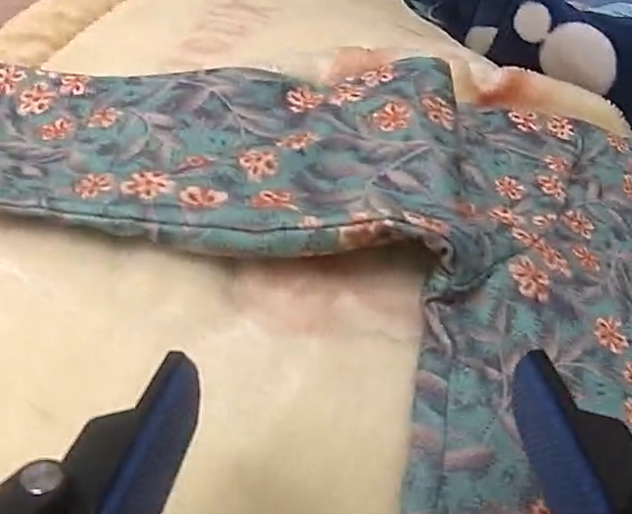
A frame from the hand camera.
Measured from the camera, the farther of the spot at (x=441, y=386) and the spot at (x=60, y=469) is the spot at (x=441, y=386).
From the look of it, the spot at (x=631, y=159) is 333 mm from the camera.
Measured in 3D, the distance from the spot at (x=573, y=276) to the spot at (x=548, y=231) is 30 mm.
The segment joining the spot at (x=441, y=386) and the spot at (x=631, y=159) has a length of 235 mm.
